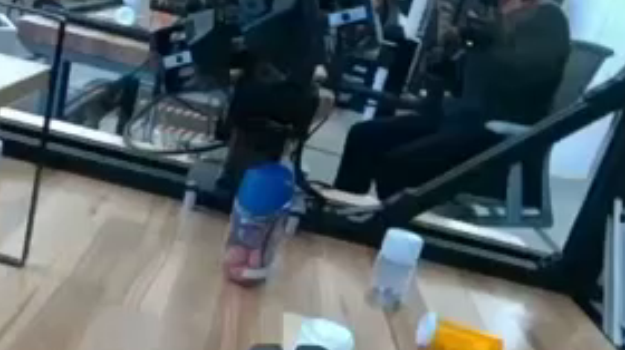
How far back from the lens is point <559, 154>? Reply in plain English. Estimated at 29.9 inches.
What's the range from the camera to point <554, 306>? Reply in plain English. Somewhere near 29.3 inches.
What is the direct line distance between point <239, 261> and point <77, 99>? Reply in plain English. Just about 61.2 inches.
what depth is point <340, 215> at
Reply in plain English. It's about 29.7 inches away.
